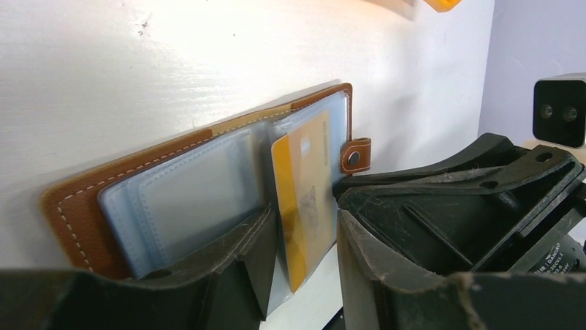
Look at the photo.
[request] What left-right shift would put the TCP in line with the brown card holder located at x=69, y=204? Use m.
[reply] left 0.06
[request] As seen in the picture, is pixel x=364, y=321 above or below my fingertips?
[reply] below
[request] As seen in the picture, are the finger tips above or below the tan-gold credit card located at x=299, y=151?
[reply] below
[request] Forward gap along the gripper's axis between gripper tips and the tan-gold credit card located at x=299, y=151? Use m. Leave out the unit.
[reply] 0.03
